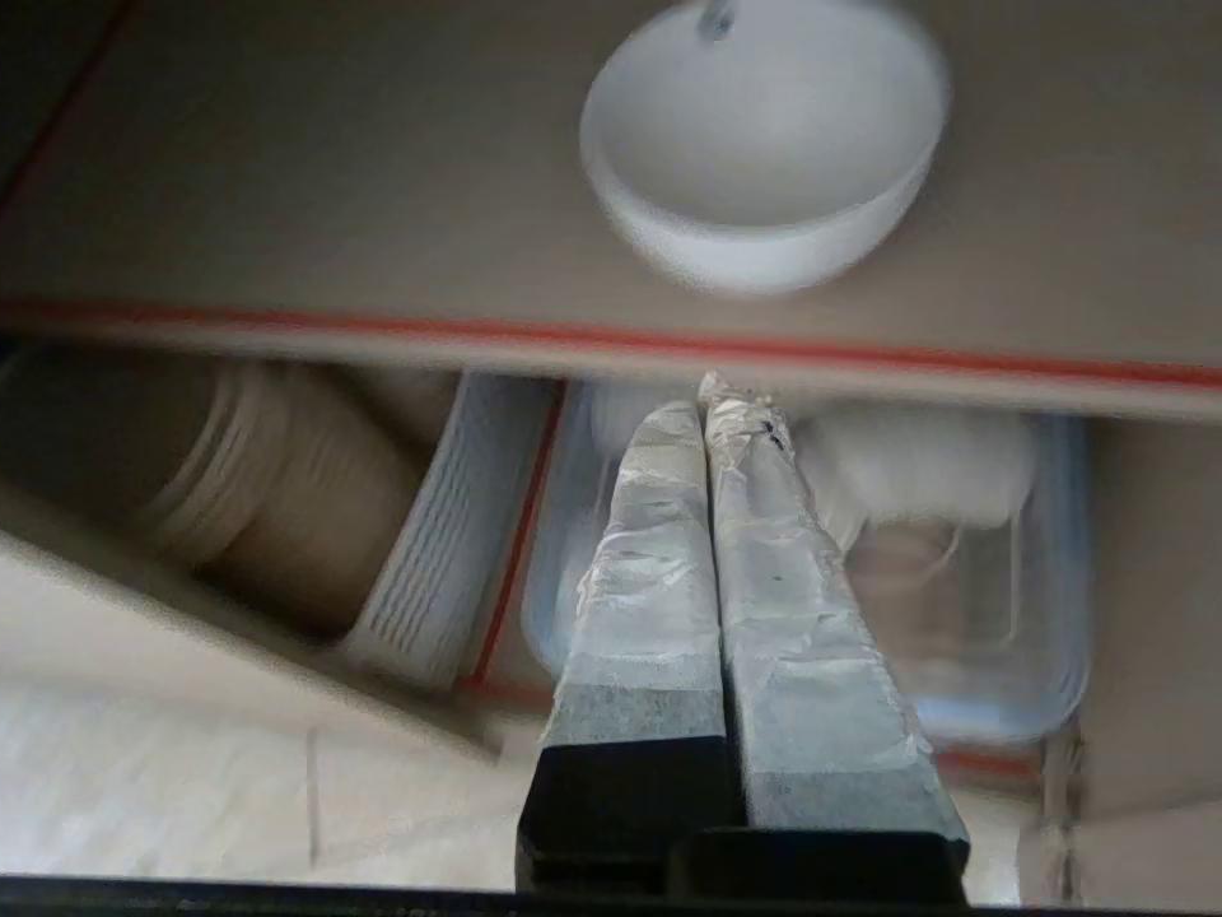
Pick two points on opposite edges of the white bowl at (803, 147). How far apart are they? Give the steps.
True span ≈ 12.1 cm
Opposite edges: (581, 147), (934, 147)
Span in the image = 934 − 581 = 353 px
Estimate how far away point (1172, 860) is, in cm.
34.9
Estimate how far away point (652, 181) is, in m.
0.302
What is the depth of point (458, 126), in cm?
38.7
